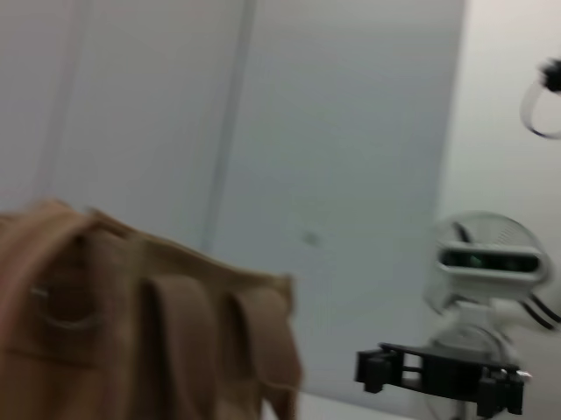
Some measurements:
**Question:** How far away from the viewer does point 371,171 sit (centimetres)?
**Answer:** 95 centimetres

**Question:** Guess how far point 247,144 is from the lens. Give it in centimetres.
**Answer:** 105 centimetres

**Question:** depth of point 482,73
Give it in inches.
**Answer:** 74 inches

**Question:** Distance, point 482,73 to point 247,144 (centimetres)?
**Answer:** 119 centimetres

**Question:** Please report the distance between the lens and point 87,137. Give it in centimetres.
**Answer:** 70 centimetres

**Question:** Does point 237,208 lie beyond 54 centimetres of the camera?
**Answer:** Yep

